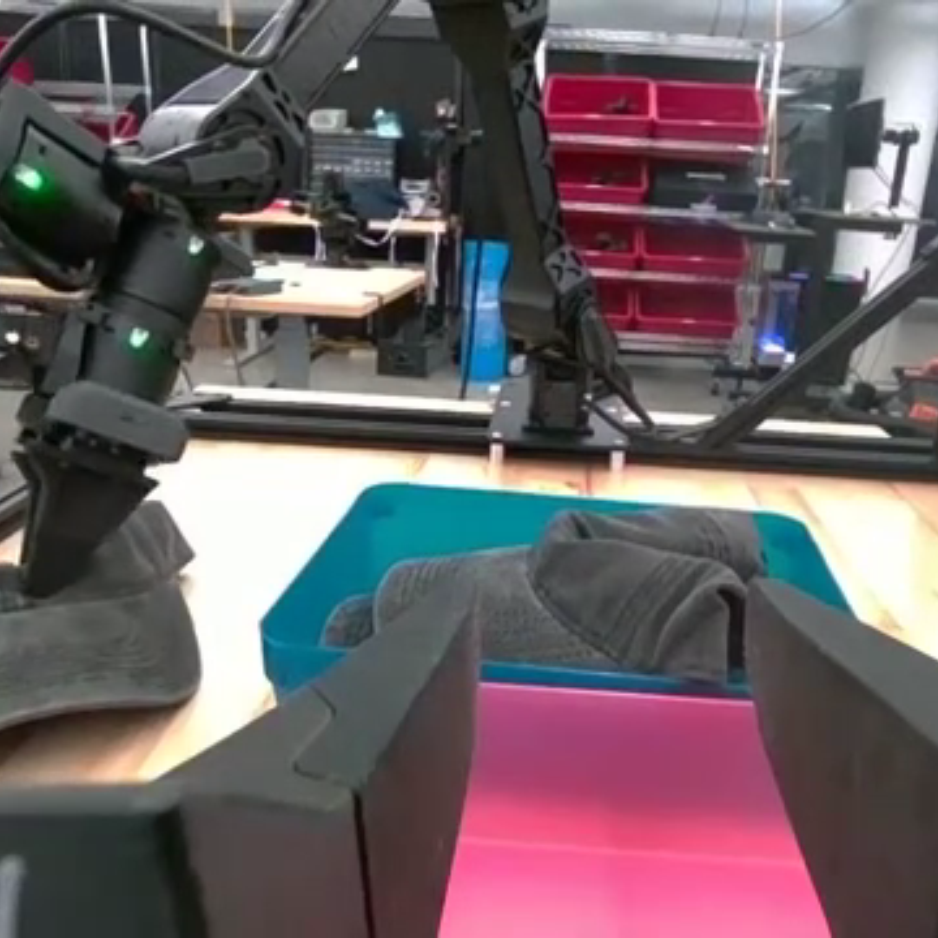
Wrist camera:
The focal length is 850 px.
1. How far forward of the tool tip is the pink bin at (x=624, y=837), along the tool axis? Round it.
7 inches
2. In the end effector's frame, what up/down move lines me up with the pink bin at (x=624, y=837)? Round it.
Down 8 inches
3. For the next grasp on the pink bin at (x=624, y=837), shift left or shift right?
Right
